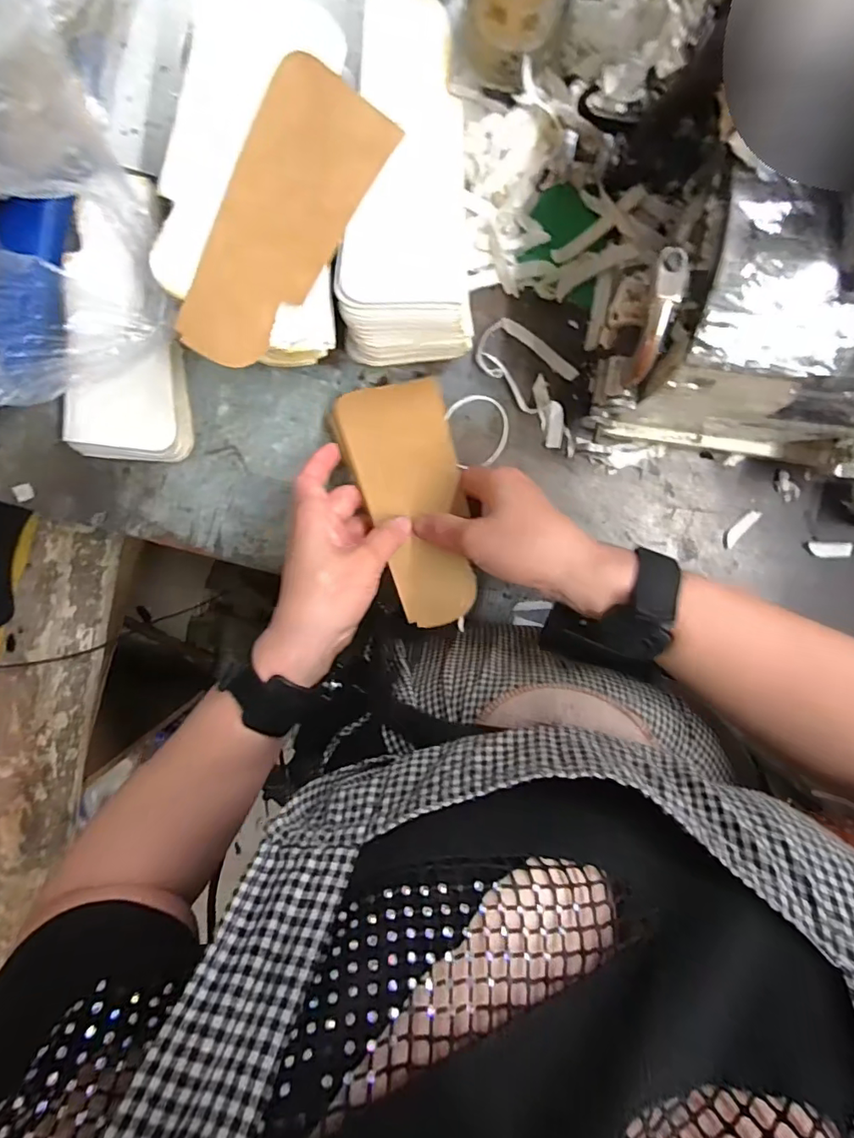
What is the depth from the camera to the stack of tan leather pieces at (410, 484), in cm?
36.5
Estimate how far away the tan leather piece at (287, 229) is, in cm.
30.9
